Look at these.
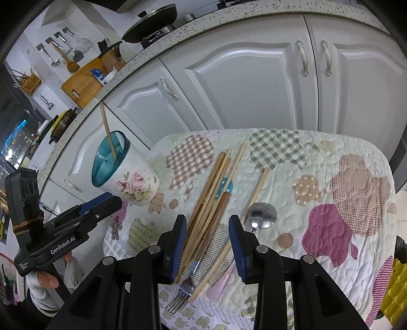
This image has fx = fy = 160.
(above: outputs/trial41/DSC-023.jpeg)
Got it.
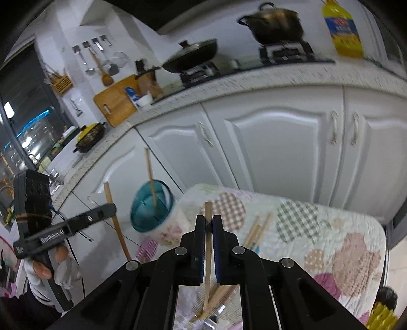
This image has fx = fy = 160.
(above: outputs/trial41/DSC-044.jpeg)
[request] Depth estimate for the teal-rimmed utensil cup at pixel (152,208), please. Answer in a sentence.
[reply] The camera is 378 mm from the teal-rimmed utensil cup at pixel (152,208).
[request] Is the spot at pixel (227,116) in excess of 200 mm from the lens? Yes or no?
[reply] yes
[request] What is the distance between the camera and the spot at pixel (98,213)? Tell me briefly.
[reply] Approximately 160 mm.
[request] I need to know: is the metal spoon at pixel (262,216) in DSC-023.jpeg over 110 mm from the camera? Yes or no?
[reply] yes
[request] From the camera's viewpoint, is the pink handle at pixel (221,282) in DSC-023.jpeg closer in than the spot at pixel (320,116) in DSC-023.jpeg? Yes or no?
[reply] yes
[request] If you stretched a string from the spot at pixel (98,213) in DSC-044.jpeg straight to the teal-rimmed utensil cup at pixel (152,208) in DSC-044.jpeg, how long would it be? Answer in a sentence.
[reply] It comes to 219 mm.
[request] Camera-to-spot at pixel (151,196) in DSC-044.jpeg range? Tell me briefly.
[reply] 376 mm from the camera.
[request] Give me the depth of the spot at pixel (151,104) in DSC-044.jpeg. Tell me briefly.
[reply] Somewhere near 692 mm.
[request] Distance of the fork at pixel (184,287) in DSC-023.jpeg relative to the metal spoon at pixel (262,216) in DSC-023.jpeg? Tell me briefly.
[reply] roughly 155 mm
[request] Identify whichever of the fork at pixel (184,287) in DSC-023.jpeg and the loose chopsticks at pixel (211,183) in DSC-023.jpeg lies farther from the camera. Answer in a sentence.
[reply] The more distant is the loose chopsticks.
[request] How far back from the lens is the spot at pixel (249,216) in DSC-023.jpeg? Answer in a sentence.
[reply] I'd say 213 mm.
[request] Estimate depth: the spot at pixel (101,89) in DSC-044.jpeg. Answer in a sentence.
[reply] The depth is 761 mm.
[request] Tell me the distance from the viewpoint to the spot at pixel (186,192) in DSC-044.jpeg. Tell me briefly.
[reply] Somewhere near 503 mm.
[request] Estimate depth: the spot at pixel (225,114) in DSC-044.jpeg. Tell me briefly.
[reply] Estimated at 474 mm.
